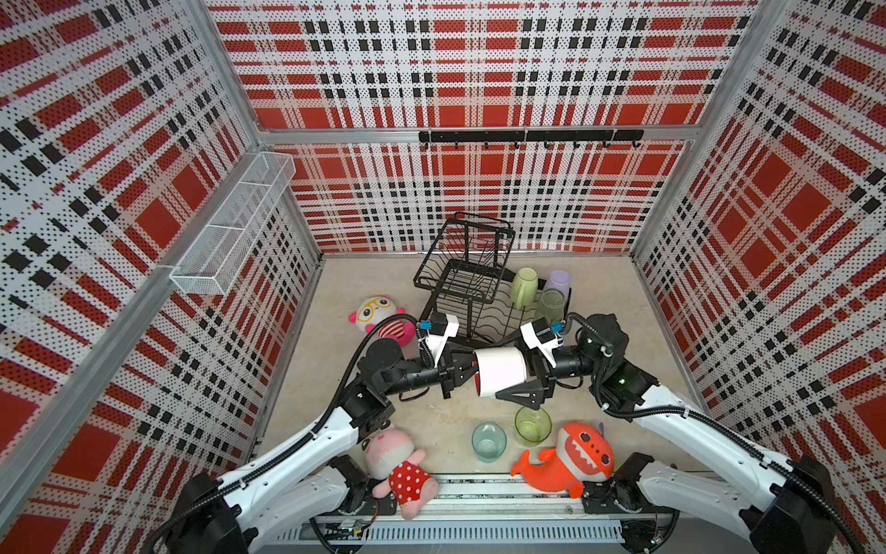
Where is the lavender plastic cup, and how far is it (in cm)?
(559, 279), 96.2 cm
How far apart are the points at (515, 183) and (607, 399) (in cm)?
73.5
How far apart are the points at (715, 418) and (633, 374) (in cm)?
55.5
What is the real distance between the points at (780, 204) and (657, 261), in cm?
45.7
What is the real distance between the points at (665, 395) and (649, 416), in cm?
5.1
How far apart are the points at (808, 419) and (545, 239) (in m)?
0.831
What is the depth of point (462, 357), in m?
0.604
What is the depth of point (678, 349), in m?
1.040
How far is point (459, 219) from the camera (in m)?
1.009
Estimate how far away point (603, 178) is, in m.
1.048
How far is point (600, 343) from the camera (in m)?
0.532
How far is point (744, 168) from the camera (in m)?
0.796
